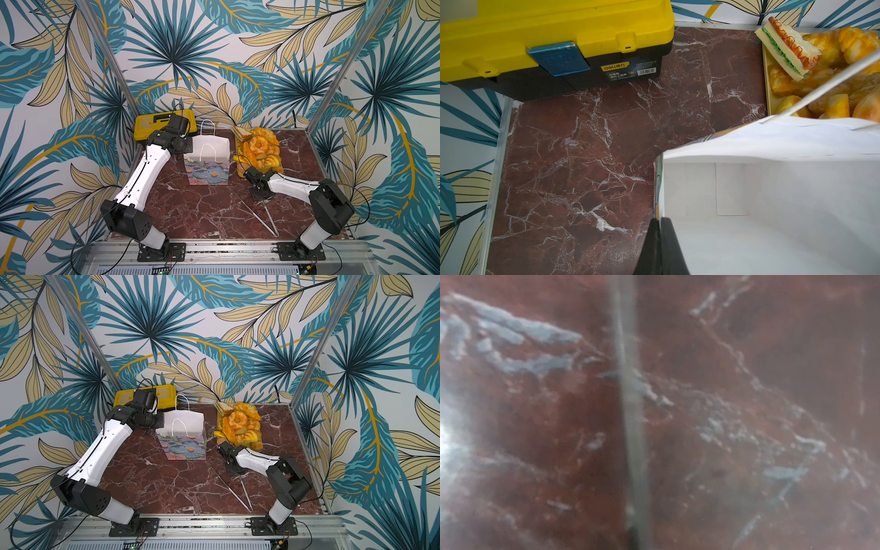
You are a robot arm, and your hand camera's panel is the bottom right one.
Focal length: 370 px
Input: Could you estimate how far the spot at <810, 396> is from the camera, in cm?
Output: The camera is 10.5 cm from the spot at <810, 396>.
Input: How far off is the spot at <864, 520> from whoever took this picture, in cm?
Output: Maybe 12.7 cm.
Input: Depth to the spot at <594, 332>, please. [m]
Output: The spot at <594, 332> sits about 0.083 m away.
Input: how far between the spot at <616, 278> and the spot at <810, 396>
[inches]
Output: roughly 2.4 in
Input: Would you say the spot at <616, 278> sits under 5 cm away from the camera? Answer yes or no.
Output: no
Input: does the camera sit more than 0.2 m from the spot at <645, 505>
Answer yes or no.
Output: no
